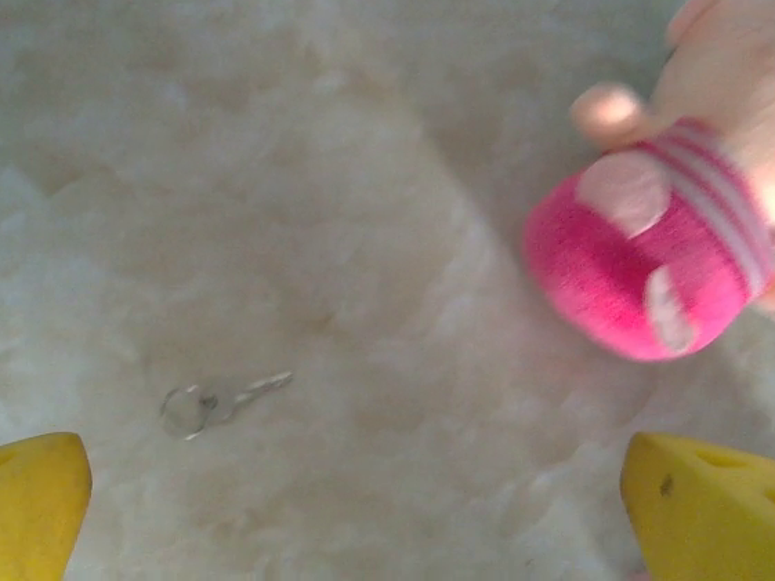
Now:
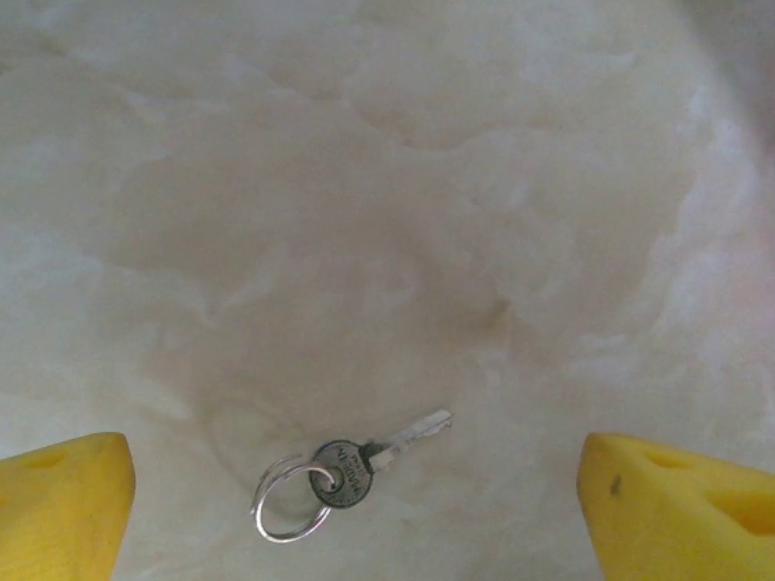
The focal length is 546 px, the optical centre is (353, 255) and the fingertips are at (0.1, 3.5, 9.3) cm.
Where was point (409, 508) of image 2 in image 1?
[260, 432]
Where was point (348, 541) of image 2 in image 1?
[219, 448]
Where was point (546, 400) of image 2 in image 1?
[354, 375]
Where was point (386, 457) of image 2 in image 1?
[248, 396]
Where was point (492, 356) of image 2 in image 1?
[321, 345]
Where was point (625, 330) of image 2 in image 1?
[408, 338]
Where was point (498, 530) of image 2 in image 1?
[317, 454]
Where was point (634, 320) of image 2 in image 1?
[414, 333]
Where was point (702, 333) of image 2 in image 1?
[460, 345]
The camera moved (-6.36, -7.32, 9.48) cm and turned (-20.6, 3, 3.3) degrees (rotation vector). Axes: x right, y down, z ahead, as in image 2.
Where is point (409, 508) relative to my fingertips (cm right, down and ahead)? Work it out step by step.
Same point in image 1: (260, 432)
Lens distortion: small
With the camera's turn undone = (260, 432) rotated by (20.6, -3, -3.3) degrees = (240, 236)
Shift in y = 236 - 508 = -272 px
Pixels from centre = 236 - 255 = -19 px
Depth = (focal length × move down - pixels from centre × move ahead) / shift = (546 × (-7.32) - (-19) × 9.48) / (-272) = (-3996.72 - (-180.12)) / (-272) = -3816.6 / (-272) = 14.0 cm
Right of the camera = (x - centre x) × depth / focal length = (409 - 353) × 14.0 / 546 = 1.4 cm
Down from the camera = (y - centre y) × depth / focal length = (508 - 255) × 14.0 / 546 = 6.5 cm
From the fingertips = (right, down, depth) - fingertips = (1.4, 6.5, 14.0) - (0.1, 3.5, 9.3) = (1.3, 3.0, 4.7) cm
Between the fingers? no
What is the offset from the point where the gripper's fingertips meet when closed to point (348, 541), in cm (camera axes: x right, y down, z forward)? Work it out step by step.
Same point in image 1: (219, 448)
Lens distortion: small
With the camera's turn undone = (219, 448) rotated by (20.6, -3, -3.3) degrees = (202, 253)
Shift in y = 253 - 541 = -288 px
Pixels from centre = 253 - 255 = -2 px
Depth = (focal length × move down - pixels from centre × move ahead) / shift = (546 × (-7.32) - (-2) × 9.48) / (-288) = (-3996.72 - (-18.96)) / (-288) = -3977.76 / (-288) = 13.8 cm
Right of the camera = (x - centre x) × depth / focal length = (348 - 353) × 13.8 / 546 = -0.1 cm
Down from the camera = (y - centre y) × depth / focal length = (541 - 255) × 13.8 / 546 = 7.2 cm
From the fingertips = (right, down, depth) - fingertips = (-0.1, 7.2, 13.8) - (0.1, 3.5, 9.3) = (-0.2, 3.7, 4.5) cm
Between the fingers? no
